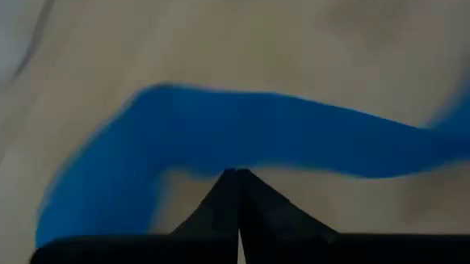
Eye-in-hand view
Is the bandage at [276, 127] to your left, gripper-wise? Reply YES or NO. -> NO.
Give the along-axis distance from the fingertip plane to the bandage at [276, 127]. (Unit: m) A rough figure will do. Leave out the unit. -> 0.05
